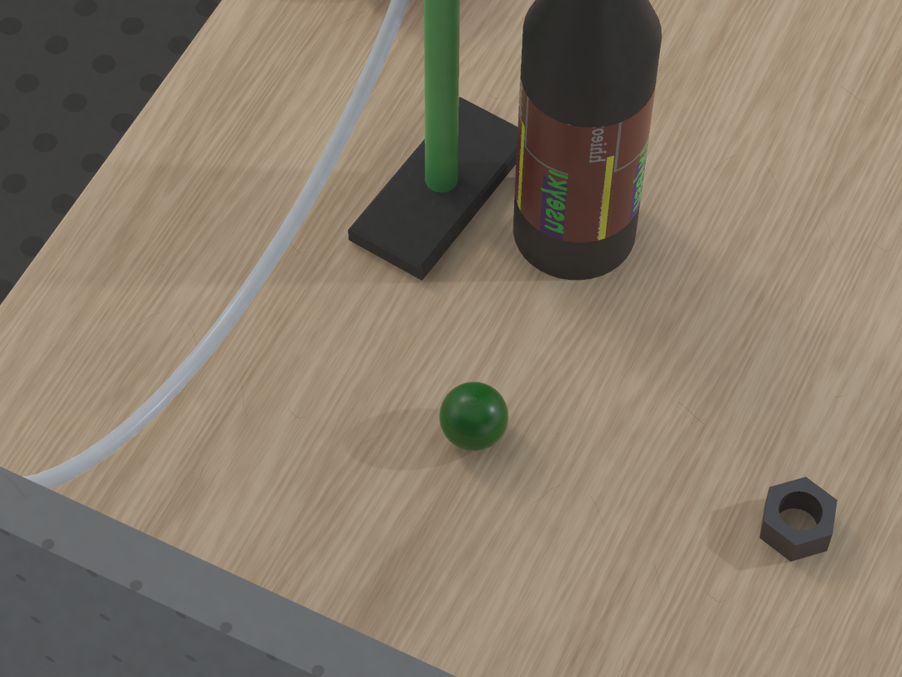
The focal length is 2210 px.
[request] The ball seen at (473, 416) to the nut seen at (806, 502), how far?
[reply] roughly 0.6 ft
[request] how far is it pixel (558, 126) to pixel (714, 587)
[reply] ~0.9 ft
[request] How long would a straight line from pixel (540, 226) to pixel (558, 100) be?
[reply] Just about 0.4 ft.
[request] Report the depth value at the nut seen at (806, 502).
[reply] The depth is 4.1 ft.
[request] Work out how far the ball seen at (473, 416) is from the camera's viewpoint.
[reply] 4.1 ft.
